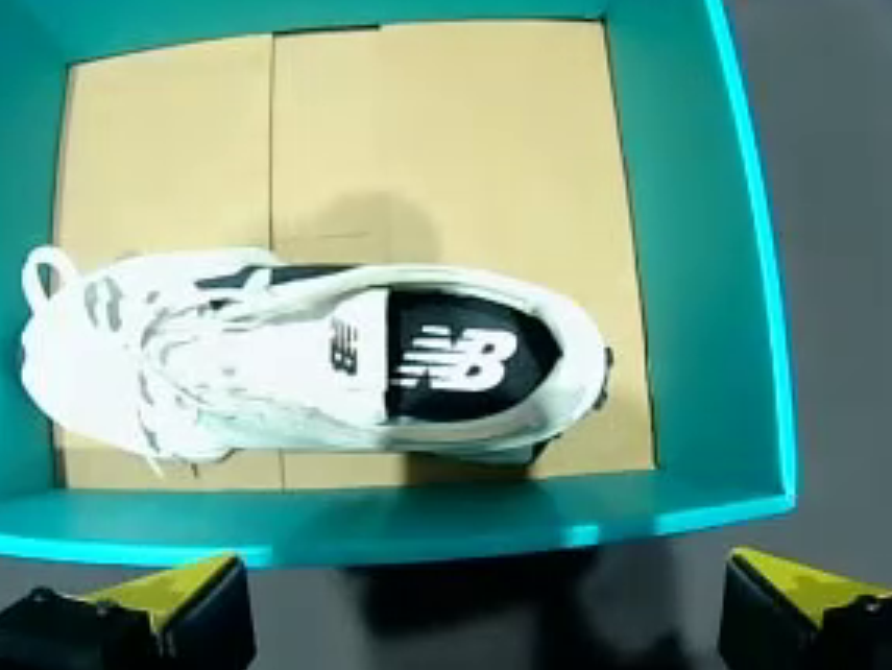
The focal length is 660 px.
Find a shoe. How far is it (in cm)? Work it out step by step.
Pixel: (233, 349)
Edges: (316, 267), (316, 449)
Size in the image = 449 - 267 = 182 px
True size ≈ 7.4 cm
Distance from the camera = focal length × true size / size in the image = 660 × 7.4 / 182 = 26.8 cm
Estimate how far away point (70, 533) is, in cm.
21.4
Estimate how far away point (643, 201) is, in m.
0.37
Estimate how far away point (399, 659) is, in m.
0.34
